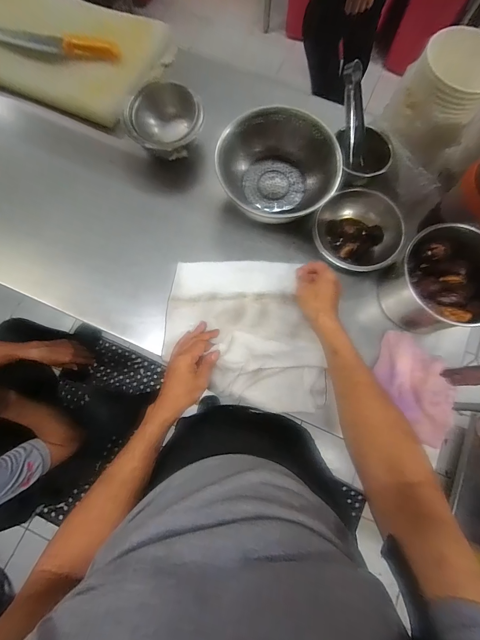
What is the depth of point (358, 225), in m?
0.520
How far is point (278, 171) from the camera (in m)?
0.508
